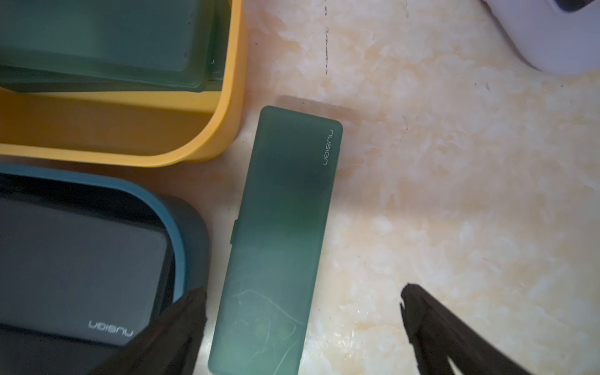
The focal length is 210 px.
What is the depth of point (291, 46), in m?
0.200
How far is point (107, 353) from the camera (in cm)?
12.8
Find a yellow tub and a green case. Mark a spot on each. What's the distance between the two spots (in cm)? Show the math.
Yellow tub: pixel (138, 129), depth ≈ 18.9 cm
Green case: pixel (280, 223), depth ≈ 16.9 cm
Offset across the image ≈ 15.0 cm
Depth offset = 18.9 − 16.9 = 2.0 cm
Straight-line distance = √(offset across the image² + depth offset²) = √(15.0² + 2.0²) = 15.1 cm
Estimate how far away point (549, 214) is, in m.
0.197
